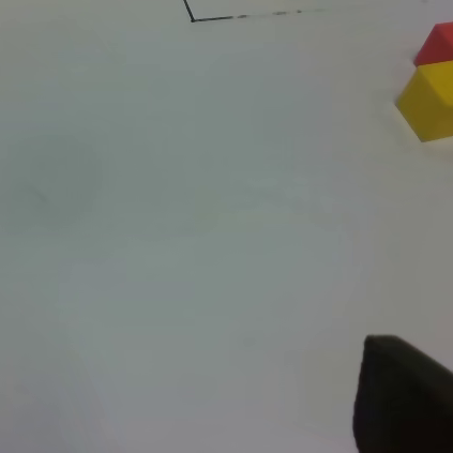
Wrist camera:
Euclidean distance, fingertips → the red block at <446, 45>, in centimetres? roughly 43.1cm
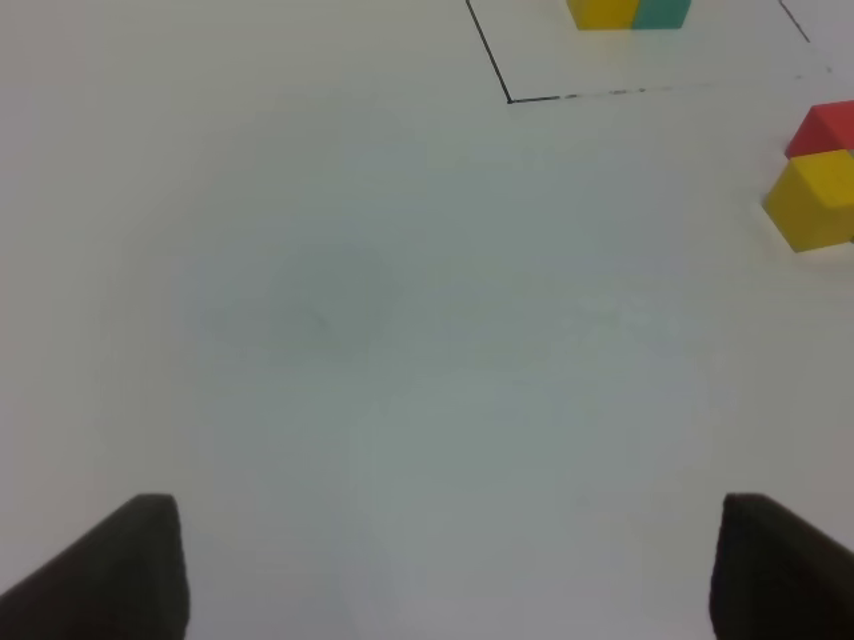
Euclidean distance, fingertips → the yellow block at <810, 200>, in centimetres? roughly 38.6cm
